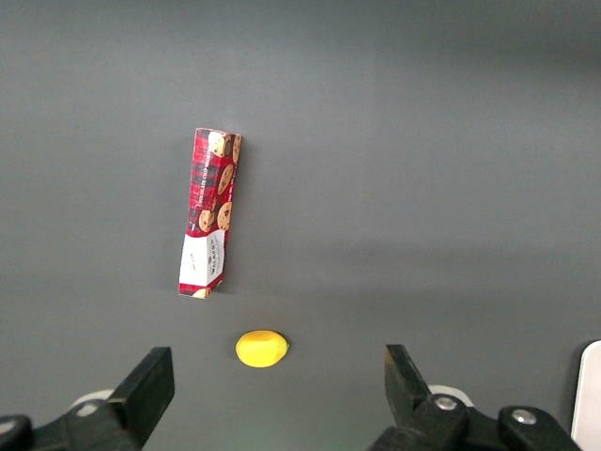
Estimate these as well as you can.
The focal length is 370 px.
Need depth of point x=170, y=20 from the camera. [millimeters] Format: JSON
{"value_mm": 511}
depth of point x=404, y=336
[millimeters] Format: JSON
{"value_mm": 615}
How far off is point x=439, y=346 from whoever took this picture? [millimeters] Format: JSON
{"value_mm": 616}
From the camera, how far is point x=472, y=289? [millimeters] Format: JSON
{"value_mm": 596}
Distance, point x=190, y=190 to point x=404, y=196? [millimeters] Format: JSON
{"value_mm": 331}
